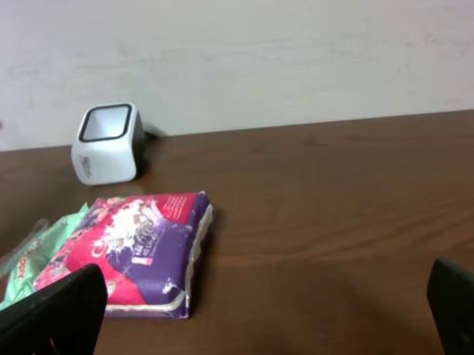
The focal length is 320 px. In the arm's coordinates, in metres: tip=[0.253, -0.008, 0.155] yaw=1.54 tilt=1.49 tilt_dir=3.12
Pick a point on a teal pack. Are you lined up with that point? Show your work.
Teal pack: pixel (41, 248)
Where the gripper would land if lowered straight down: below the image
Error right in the image ≈ -0.212 m
Error up in the image ≈ 0.154 m
Image right, in the arm's axes = (cos(yaw), sin(yaw)) = (cos(1.54), sin(1.54)) = (0.031, 1.000)
Image up, in the arm's axes = (-sin(yaw), cos(yaw)) = (-1.000, 0.031)
Move = error right × image right + error up × image up = -0.212 × (0.031, 1.000) + 0.154 × (-1.000, 0.031) = (-0.161, -0.207) m
New position = tip + move = (0.253, -0.008) + (-0.161, -0.207) = (0.092, -0.215) m
Distance to move = √((-0.161)² + (-0.207)²) = 0.262 m
Lined up (within 0.02 m)? 0.262 ≥ 0.02, so no
